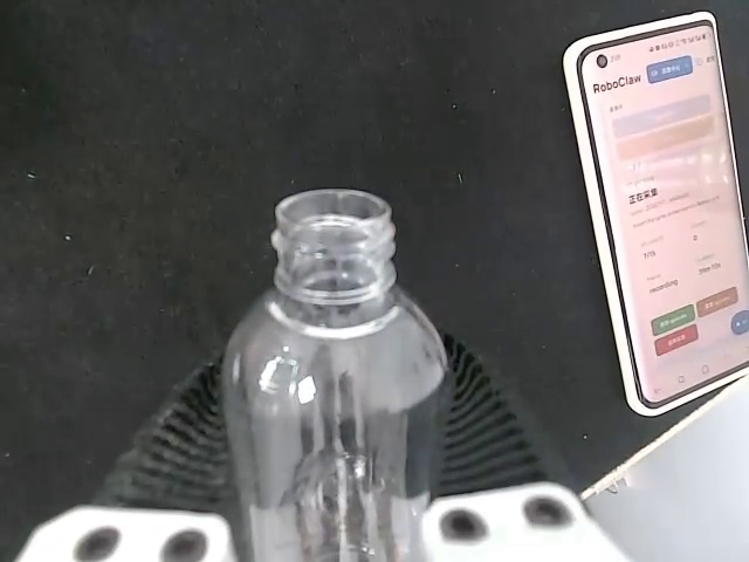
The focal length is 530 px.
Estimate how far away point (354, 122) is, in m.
0.19
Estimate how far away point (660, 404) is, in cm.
24.0
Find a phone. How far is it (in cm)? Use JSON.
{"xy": [667, 212], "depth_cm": 22.9}
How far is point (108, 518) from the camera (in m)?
0.08
